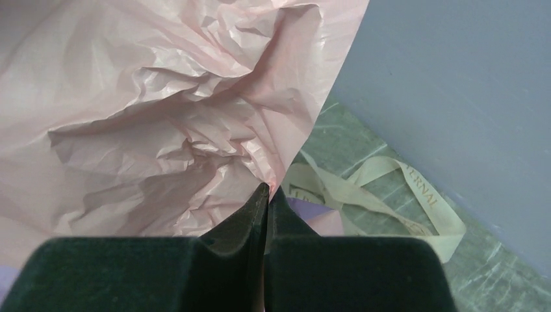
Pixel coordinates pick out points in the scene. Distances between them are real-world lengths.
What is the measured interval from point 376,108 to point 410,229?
4.88 inches

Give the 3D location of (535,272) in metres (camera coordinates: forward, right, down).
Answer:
(0.298, 0.272, 0.125)

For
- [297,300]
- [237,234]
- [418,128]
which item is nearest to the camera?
[297,300]

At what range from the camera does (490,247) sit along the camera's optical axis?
0.295m

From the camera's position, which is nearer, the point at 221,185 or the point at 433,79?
the point at 221,185

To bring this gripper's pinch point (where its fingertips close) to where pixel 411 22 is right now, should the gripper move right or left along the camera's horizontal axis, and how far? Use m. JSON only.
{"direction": "right", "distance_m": 0.098}

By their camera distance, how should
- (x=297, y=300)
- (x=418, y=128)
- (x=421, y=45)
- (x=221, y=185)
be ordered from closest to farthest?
1. (x=297, y=300)
2. (x=221, y=185)
3. (x=421, y=45)
4. (x=418, y=128)

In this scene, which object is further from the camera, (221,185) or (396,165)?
(396,165)

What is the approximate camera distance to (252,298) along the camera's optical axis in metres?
0.061

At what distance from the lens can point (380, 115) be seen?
0.287 m

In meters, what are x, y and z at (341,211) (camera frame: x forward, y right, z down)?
(0.268, 0.058, 0.054)

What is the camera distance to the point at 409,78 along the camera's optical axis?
233 mm

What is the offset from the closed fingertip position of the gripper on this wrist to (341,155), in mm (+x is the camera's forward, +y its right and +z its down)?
(141, 68, -18)

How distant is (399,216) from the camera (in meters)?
0.275

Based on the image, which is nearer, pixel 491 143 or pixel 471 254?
pixel 491 143

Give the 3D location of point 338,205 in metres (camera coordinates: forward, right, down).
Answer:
(0.269, 0.055, 0.049)

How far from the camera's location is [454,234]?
0.897 feet

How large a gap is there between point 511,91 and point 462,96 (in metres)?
0.031

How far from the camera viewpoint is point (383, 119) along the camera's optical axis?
28.8cm

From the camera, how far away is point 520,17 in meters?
0.156

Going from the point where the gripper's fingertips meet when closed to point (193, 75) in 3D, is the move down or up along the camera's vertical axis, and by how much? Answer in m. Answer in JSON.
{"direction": "up", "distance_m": 0.055}

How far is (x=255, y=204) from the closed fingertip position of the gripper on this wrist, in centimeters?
3.9

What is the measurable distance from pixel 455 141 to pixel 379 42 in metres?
0.111

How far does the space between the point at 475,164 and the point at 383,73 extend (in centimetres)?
11.7

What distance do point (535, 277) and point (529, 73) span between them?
0.247m

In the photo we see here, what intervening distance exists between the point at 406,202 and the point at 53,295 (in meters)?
0.300

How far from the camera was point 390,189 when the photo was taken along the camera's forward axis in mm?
289
